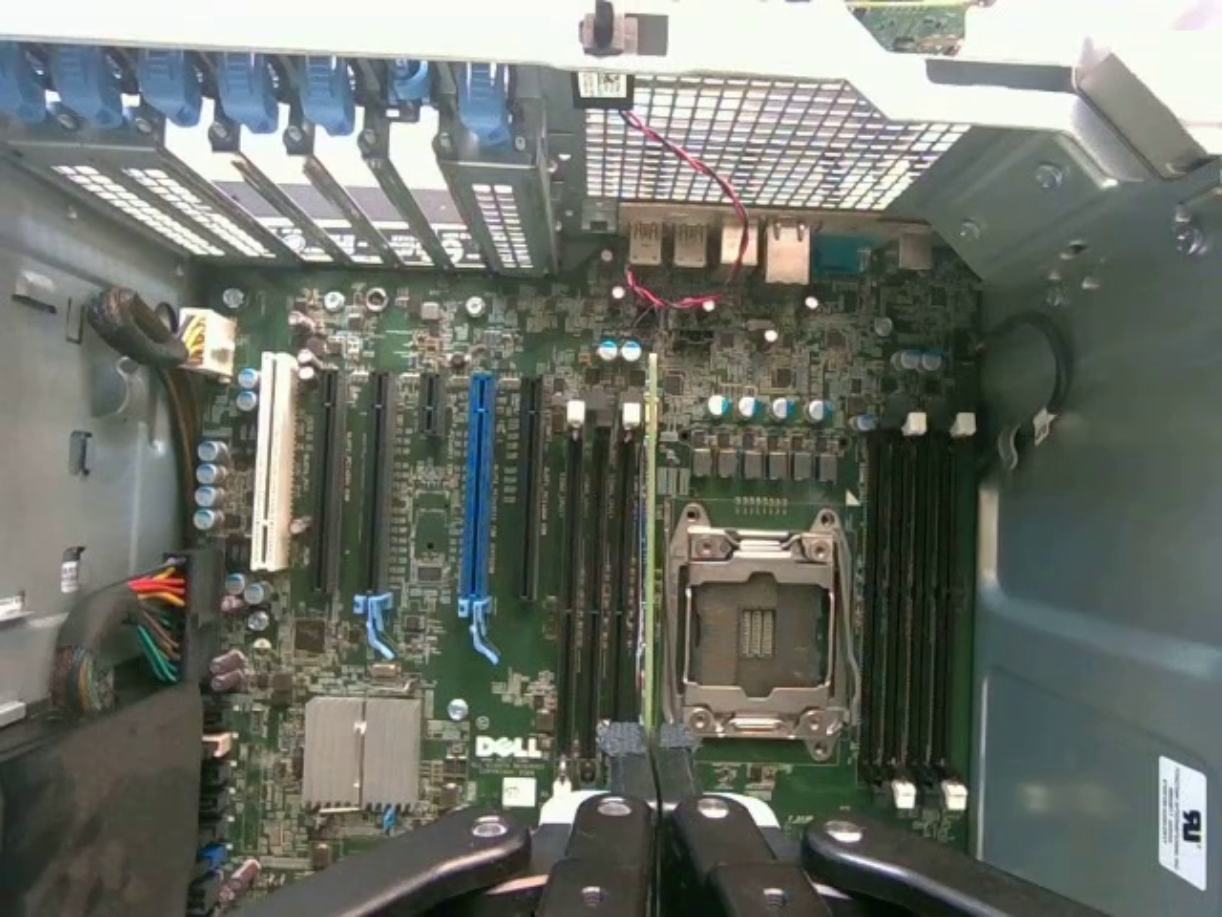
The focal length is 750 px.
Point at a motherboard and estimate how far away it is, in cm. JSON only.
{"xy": [524, 514], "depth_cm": 30.4}
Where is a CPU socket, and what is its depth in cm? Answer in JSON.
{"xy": [757, 639], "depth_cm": 31.0}
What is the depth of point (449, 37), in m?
0.17
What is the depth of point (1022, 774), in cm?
27.9
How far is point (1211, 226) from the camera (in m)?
0.20
